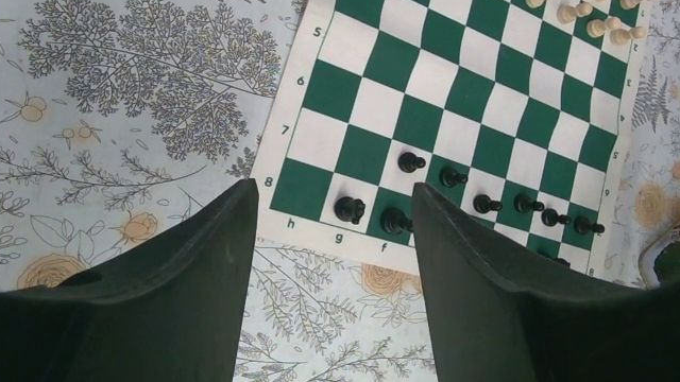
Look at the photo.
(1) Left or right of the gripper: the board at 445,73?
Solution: Right.
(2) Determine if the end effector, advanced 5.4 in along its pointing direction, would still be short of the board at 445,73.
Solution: Yes.
